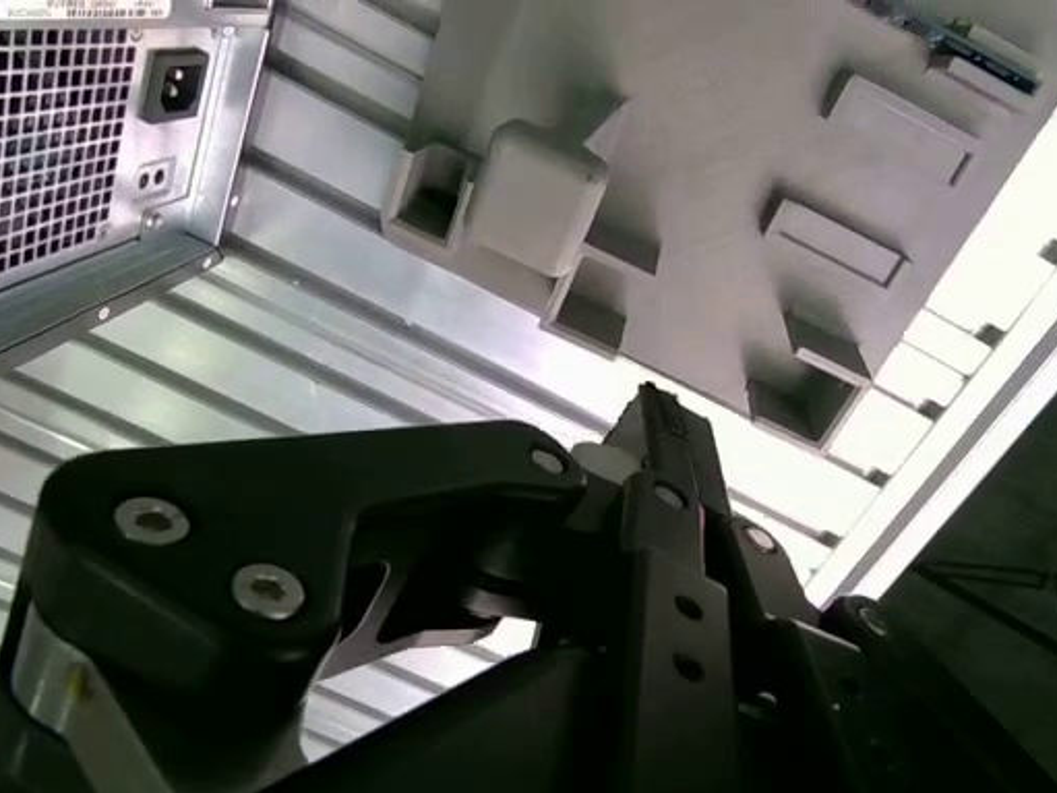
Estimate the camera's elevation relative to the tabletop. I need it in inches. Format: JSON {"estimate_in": 13.3}
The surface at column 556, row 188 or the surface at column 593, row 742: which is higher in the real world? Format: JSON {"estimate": "surface at column 593, row 742"}
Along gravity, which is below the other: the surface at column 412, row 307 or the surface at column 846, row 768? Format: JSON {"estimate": "surface at column 412, row 307"}
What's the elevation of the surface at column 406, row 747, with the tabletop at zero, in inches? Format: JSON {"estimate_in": 11.6}
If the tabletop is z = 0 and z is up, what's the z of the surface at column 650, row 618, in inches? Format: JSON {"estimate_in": 10.7}
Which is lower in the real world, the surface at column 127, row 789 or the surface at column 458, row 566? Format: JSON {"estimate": "surface at column 458, row 566"}
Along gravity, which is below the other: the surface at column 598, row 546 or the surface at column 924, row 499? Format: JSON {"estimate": "surface at column 924, row 499"}
